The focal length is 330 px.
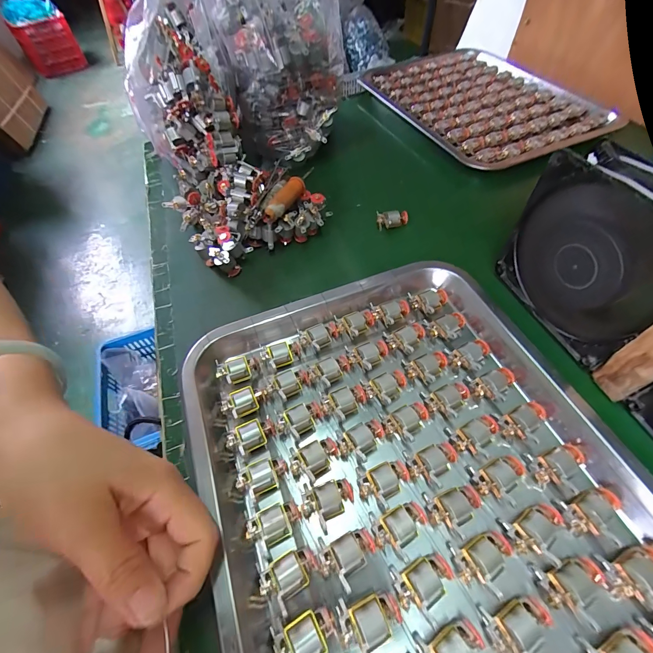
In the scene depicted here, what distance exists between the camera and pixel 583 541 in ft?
0.697

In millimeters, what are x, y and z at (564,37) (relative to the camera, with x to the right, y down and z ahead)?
(374, -454, 527)

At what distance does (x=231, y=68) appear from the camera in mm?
394

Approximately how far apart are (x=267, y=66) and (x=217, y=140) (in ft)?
0.297

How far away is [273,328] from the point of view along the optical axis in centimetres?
29.1

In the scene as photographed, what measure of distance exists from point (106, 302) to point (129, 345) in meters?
0.534

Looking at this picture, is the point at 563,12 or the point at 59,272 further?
the point at 59,272

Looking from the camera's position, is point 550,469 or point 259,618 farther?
point 550,469

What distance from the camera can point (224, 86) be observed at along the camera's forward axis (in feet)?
1.220

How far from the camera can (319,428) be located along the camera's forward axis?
0.251 metres

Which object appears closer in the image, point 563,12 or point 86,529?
point 86,529

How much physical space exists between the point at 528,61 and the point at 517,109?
0.222 m

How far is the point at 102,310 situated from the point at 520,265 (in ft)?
5.027

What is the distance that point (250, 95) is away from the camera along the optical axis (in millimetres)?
381

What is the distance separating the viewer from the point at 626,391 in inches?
9.29

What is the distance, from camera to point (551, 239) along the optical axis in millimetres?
268

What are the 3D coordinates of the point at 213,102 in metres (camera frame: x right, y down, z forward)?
(-0.111, -0.220, 0.329)

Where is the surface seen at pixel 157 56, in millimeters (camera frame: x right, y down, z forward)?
(-170, -272, 338)

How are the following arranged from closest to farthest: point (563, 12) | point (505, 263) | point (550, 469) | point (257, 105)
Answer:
point (550, 469), point (505, 263), point (257, 105), point (563, 12)

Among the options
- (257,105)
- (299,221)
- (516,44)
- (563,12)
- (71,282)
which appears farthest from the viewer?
(71,282)

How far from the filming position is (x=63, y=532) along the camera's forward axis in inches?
5.55

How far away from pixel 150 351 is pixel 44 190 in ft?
5.563

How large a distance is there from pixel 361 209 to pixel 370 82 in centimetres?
32.6
